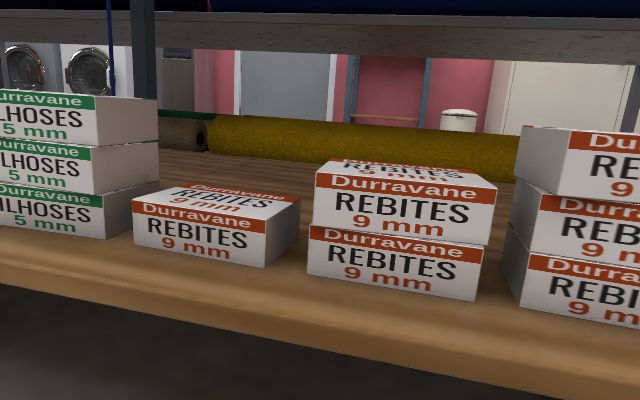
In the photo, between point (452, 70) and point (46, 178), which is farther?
point (452, 70)

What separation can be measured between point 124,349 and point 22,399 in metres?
0.111

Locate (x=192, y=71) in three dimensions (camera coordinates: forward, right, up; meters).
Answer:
(3.061, -1.027, 1.035)

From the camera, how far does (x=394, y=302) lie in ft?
0.829

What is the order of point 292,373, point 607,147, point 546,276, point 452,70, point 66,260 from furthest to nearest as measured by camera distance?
1. point 452,70
2. point 292,373
3. point 66,260
4. point 546,276
5. point 607,147

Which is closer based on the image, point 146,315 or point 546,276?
point 546,276

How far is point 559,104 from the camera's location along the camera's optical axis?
229.5 cm

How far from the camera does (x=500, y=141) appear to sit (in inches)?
37.43

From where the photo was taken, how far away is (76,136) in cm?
30.8

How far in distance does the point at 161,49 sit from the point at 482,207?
11.123ft

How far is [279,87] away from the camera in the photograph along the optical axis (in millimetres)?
3263

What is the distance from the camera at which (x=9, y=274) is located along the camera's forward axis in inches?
10.80

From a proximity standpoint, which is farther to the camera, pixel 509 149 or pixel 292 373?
pixel 509 149

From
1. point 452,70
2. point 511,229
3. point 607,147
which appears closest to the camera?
point 607,147

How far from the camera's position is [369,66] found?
305.2cm

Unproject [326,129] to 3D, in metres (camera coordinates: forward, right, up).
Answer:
(1.038, 0.018, 0.192)

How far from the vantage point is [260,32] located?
43.35 inches

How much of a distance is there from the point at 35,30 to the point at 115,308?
129.3cm

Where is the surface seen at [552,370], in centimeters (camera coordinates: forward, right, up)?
(19.8, 12.1, -8.9)

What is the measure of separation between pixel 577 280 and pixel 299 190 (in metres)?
0.390

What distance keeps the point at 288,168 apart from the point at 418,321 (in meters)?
0.572

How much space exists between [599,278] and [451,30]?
822mm

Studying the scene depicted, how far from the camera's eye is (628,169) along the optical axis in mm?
220
